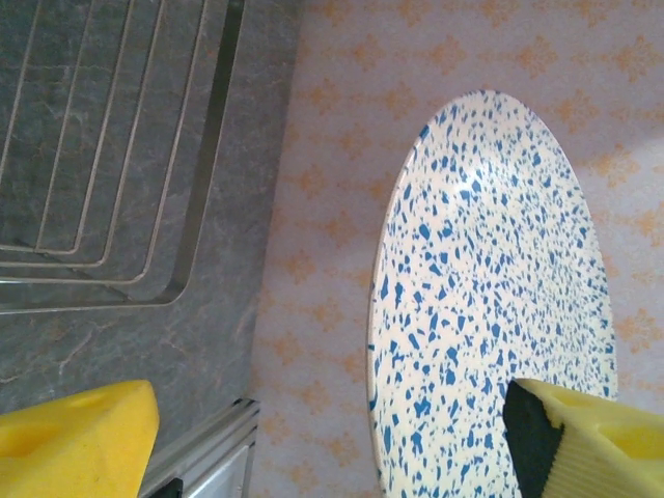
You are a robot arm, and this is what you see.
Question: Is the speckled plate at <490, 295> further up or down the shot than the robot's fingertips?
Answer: Up.

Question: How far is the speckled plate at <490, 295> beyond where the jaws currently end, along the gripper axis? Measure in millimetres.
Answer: 91 millimetres.

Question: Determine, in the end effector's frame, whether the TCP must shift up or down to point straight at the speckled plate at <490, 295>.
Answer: Down.

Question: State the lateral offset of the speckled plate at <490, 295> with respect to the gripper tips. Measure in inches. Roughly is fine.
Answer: 3 inches to the right.

